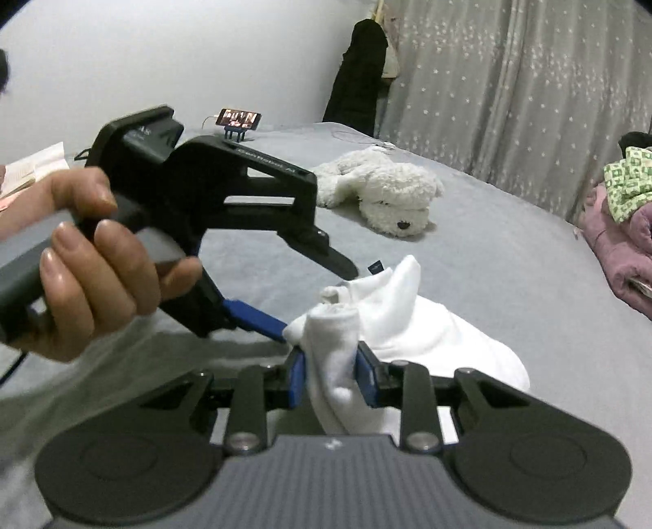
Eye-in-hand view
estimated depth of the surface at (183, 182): 0.13 metres
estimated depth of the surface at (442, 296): 0.35 metres
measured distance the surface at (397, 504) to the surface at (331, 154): 1.00 metres
